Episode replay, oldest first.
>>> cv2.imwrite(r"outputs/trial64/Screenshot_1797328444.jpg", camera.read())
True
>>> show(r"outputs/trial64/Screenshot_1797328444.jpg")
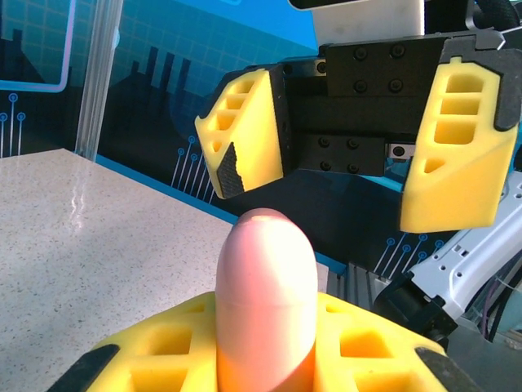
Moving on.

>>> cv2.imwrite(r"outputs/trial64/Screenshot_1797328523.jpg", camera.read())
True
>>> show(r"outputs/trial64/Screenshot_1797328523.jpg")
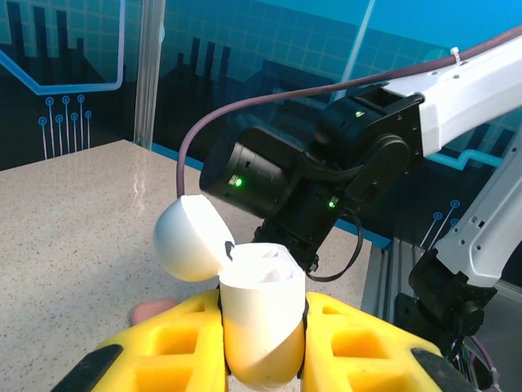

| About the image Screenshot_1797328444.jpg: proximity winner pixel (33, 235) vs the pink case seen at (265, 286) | the pink case seen at (265, 286) |
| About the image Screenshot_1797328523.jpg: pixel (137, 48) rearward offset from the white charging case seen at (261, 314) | 72.9 centimetres |
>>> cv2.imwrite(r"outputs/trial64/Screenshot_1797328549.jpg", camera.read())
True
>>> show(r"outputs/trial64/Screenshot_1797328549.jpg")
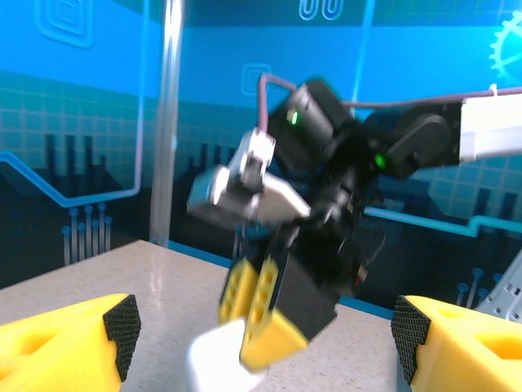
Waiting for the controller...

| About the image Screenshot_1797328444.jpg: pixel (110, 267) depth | 46.4 centimetres |
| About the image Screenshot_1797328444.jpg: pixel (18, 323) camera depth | 33.9 centimetres |
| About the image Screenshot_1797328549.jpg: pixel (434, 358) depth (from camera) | 7.1 centimetres |
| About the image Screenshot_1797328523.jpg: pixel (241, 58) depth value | 74.8 centimetres |
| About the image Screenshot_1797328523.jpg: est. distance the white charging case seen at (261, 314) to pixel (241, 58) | 76.4 centimetres |
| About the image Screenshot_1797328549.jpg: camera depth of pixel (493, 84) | 58.9 centimetres |
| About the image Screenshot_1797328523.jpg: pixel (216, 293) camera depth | 8.5 centimetres |
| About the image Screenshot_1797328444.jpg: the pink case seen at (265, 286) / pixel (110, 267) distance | 47.2 centimetres |
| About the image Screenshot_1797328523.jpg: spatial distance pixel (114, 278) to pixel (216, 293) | 41.6 centimetres |
